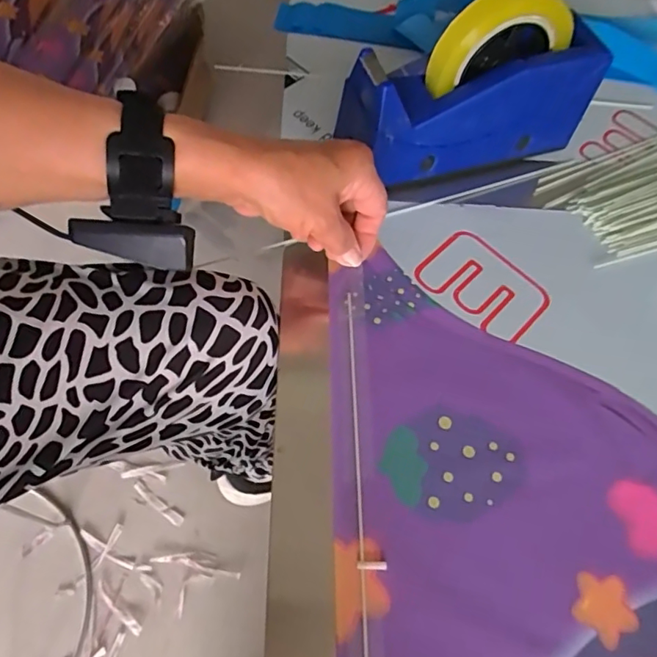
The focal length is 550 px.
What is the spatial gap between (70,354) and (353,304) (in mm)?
195

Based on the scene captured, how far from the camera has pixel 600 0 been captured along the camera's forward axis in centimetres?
72.3

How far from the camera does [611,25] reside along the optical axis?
0.592 m

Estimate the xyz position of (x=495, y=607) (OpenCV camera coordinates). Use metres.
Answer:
(0.097, 0.162, 0.325)

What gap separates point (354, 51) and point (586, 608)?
0.508 meters

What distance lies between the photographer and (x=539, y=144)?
18.81 inches

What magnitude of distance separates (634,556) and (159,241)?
0.346 m

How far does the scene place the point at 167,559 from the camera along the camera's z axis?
732mm

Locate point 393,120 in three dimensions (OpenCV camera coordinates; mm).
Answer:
(48, -153, 399)

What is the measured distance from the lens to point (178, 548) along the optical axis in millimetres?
740

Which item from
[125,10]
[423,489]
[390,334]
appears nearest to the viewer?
[423,489]

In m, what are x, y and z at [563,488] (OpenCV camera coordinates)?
(0.151, 0.103, 0.361)

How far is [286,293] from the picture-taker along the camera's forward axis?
460 millimetres

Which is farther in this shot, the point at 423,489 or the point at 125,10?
the point at 125,10

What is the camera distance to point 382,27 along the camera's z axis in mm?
548

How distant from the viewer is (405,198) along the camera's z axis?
46.1cm

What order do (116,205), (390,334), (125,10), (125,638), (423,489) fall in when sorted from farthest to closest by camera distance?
(125,10) → (125,638) → (390,334) → (423,489) → (116,205)

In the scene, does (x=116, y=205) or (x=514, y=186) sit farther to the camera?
(x=514, y=186)

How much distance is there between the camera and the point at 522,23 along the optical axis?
1.297 feet

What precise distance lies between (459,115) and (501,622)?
1.124ft

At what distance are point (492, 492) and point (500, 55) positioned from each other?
323 millimetres

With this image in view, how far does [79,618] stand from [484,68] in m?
0.761

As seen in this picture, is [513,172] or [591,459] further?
[513,172]
